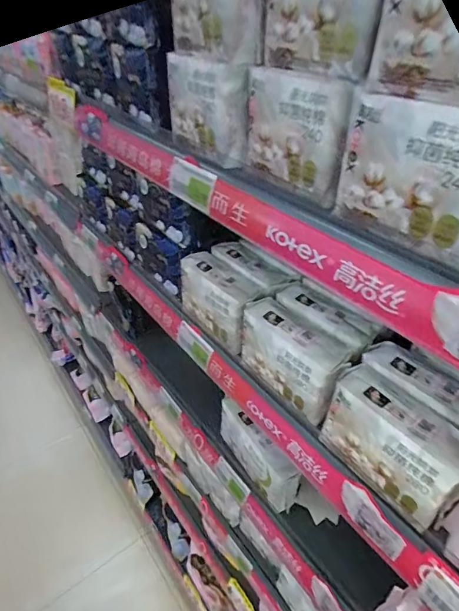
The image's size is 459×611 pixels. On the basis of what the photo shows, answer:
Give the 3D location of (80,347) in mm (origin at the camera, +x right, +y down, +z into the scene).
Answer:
(-531, 150, 1409)

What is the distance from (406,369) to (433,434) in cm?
7.4

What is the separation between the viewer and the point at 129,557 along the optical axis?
4.321ft

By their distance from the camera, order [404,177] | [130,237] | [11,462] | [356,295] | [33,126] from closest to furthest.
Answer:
[404,177] < [356,295] < [130,237] < [33,126] < [11,462]

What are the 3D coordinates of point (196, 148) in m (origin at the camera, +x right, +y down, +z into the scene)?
(-0.033, -0.160, 0.403)

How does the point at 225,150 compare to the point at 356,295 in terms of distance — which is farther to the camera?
the point at 225,150

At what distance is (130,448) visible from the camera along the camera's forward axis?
1.411 meters

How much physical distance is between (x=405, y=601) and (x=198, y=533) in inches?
27.55

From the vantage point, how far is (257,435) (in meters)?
0.612

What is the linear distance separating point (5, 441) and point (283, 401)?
194.1 cm

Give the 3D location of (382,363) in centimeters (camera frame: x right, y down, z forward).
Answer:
(15.5, 5.9, 40.1)

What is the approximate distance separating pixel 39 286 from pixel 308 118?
1.477 meters

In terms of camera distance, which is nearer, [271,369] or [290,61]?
[290,61]

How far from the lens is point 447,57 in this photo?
206mm

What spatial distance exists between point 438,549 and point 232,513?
522 millimetres

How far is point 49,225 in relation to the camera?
1.249 metres

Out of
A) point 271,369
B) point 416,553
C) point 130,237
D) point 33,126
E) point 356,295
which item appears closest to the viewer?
point 356,295

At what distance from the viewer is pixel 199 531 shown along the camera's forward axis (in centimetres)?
102.8

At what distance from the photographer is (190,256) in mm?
551

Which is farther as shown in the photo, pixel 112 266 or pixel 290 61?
pixel 112 266

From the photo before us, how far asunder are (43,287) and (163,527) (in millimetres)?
955

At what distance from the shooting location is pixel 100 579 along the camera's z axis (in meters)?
1.311

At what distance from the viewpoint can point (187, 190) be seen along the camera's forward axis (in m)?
0.409
